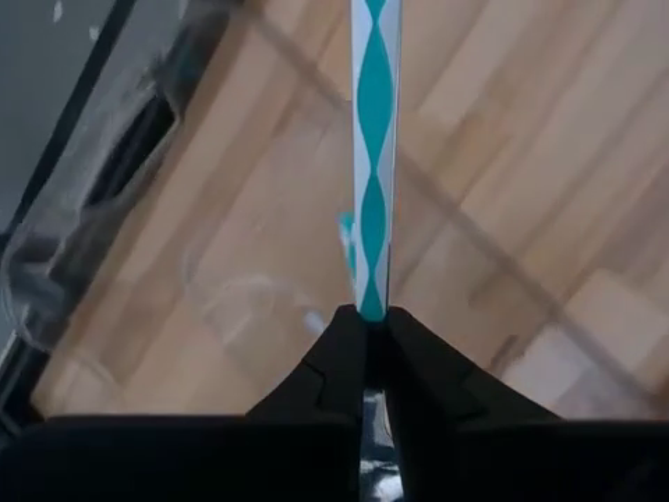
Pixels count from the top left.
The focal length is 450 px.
[request] Judge whether the teal-and-white patterned spoon handle @ (375, 154) lies more than 20 centimeters away from the camera.
[reply] No
[request] What's the depth of the spot at pixel (3, 64) in this frame?
[reply] 124.9 centimeters
[request] How much distance separates the camera from the spot at pixel (39, 265)?
[reply] 29.2 centimeters
[request] Can you tell how far the spot at pixel (152, 209) is from the camera?
[reply] 28.5 centimeters
